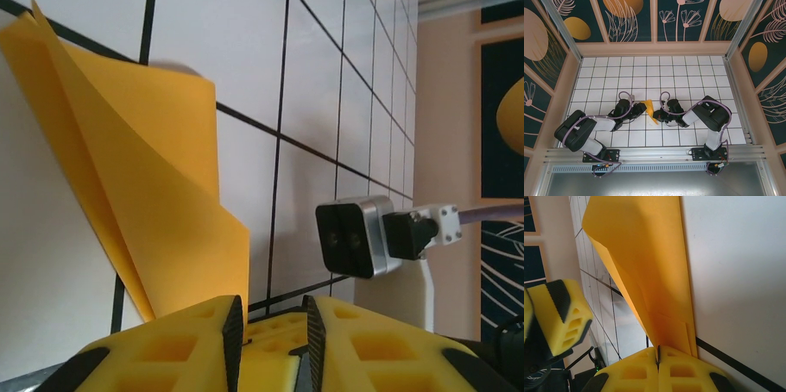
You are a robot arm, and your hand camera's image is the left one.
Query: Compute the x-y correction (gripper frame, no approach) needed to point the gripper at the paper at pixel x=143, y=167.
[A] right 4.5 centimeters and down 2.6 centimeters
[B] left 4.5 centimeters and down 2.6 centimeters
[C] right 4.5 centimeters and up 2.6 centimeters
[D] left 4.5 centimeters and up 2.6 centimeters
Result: [D]
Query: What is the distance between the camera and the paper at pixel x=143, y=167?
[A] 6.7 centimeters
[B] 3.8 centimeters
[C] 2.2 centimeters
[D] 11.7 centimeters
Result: [D]
